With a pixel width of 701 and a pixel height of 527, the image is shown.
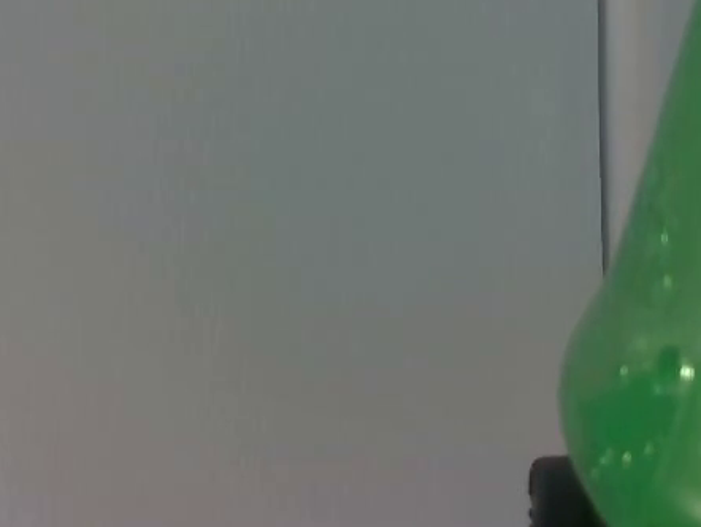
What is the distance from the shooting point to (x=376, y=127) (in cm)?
24.5

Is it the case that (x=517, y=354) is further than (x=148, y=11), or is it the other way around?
(x=517, y=354)

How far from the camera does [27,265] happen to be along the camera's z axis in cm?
22.6

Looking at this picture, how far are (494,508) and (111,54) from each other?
0.170 meters

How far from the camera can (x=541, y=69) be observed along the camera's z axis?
255 millimetres

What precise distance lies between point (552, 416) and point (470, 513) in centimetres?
3.8

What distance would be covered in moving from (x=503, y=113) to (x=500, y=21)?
24mm

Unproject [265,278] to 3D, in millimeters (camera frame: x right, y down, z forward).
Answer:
(-21, 4, 246)

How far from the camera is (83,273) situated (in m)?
0.231

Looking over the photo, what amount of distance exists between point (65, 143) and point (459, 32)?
3.88 inches

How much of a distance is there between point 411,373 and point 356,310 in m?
0.026

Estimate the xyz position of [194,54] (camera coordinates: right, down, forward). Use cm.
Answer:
(-3.5, -4.8, 22.5)

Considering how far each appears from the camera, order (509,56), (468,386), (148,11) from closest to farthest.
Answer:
(148,11), (509,56), (468,386)

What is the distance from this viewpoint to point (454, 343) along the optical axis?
10.67 inches

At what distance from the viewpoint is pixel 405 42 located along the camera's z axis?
0.789 ft

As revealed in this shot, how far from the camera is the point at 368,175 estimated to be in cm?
24.8

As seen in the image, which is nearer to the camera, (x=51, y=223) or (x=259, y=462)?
(x=51, y=223)

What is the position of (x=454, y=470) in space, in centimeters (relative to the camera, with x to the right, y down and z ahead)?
(3.0, 6.0, 28.3)

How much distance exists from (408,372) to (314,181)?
0.062 m

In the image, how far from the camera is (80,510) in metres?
0.247

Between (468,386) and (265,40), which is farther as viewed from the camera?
(468,386)

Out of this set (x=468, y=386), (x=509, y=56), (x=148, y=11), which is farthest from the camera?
(x=468, y=386)

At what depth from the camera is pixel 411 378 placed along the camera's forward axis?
0.270 metres
